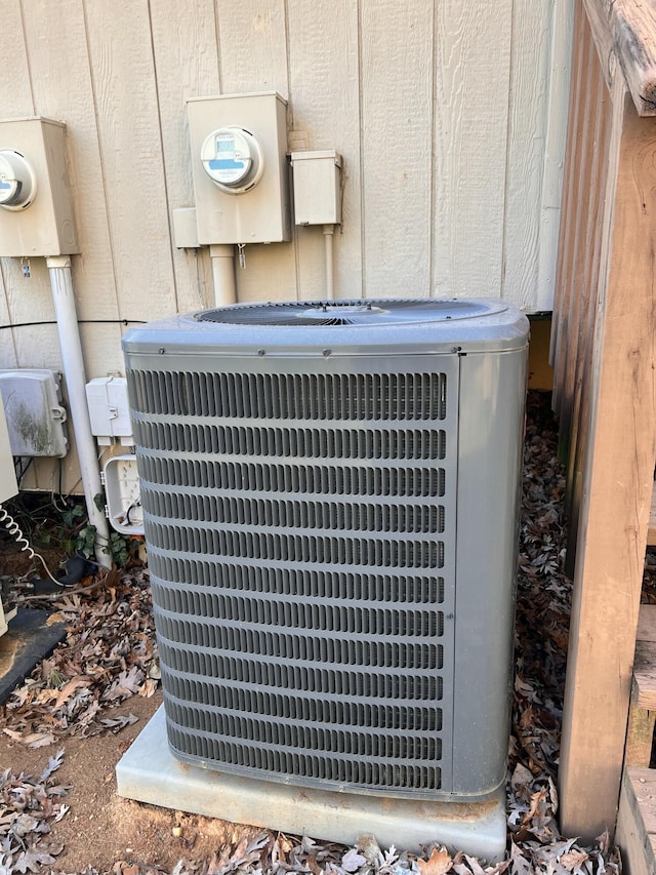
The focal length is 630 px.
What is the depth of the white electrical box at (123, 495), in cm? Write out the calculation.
Endpoints: (118, 455), (127, 535)
True span ~ 37.3 cm
Span in the image = sqrt((127 - 118)**2 + (535 - 455)**2) = 81 px
Distance = focal length * true span / span in the image = 630 * 37.3 / 81 = 290.1 cm
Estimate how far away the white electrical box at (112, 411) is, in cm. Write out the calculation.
Endpoints: (104, 377), (113, 444)
True span ~ 29.7 cm
Span in the image = sqrt((113 - 104)**2 + (444 - 377)**2) = 68 px
Distance = focal length * true span / span in the image = 630 * 29.7 / 68 = 275.2 cm
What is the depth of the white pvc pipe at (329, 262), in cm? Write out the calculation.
Endpoints: (328, 225), (328, 299)
True span ~ 29.4 cm
Span in the image = 299 - 225 = 74 px
Distance = focal length * true span / span in the image = 630 * 29.4 / 74 = 250.3 cm
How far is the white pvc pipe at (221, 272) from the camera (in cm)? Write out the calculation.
Endpoints: (221, 244), (226, 305)
True span ~ 24.8 cm
Span in the image = sqrt((226 - 221)**2 + (305 - 244)**2) = 61 px
Distance = focal length * true span / span in the image = 630 * 24.8 / 61 = 256.1 cm
